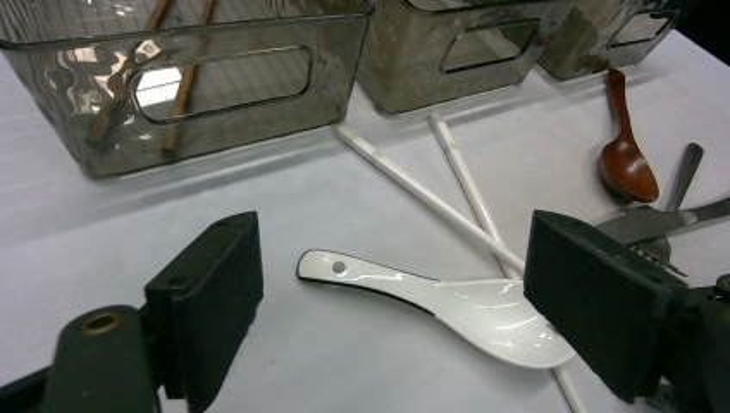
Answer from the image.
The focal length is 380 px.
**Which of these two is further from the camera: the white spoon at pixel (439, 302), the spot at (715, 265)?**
The spot at (715, 265), it's more distant.

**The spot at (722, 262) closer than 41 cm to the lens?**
yes

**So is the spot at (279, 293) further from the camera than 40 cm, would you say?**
no

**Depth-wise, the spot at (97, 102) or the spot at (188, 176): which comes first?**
It's the spot at (97, 102).

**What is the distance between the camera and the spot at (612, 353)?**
I'd estimate 7.3 cm.

